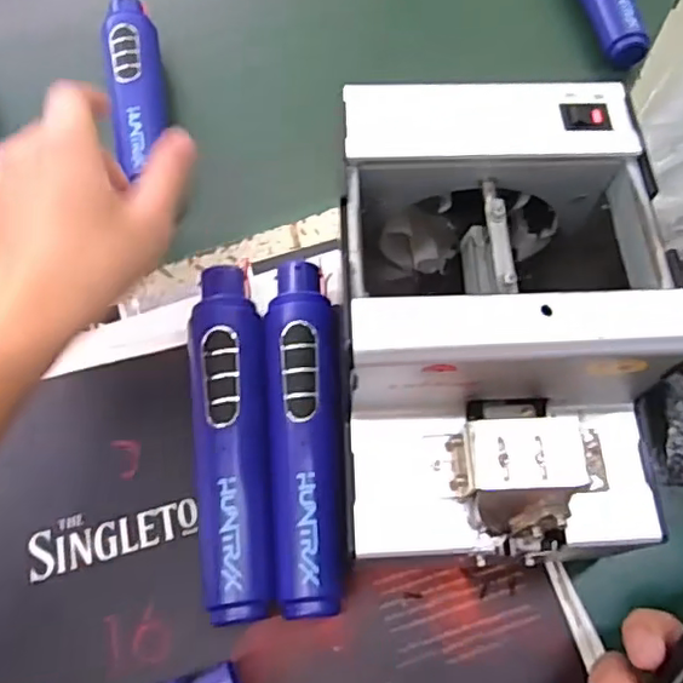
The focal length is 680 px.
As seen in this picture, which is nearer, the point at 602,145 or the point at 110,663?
the point at 602,145

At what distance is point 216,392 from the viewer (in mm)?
350

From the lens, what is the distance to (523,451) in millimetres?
269

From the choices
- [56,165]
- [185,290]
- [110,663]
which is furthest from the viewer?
[185,290]

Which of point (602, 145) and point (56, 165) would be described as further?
point (56, 165)

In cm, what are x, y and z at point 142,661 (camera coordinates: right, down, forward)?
(-9.1, 14.3, 34.3)

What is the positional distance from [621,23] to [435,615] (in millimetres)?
412

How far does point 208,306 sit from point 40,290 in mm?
110

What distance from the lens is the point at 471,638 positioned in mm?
338

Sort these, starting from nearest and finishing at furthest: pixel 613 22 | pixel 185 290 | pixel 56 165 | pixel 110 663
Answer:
pixel 56 165, pixel 110 663, pixel 185 290, pixel 613 22

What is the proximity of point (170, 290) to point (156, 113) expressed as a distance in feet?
0.42

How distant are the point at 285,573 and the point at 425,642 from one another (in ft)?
0.24

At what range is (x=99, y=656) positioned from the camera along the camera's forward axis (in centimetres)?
34.2

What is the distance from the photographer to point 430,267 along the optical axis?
361 millimetres

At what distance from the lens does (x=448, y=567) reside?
349mm

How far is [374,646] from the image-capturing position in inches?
13.36

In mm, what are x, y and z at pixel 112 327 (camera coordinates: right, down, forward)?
(-132, -12, 400)

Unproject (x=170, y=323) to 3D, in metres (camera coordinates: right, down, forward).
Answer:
(-0.100, -0.014, 0.404)

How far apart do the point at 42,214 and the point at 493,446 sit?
210 mm

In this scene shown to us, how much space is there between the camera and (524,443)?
0.27 meters

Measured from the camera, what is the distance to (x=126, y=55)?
448mm

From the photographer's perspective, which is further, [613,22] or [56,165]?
[613,22]

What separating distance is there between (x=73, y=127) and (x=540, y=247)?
0.777ft
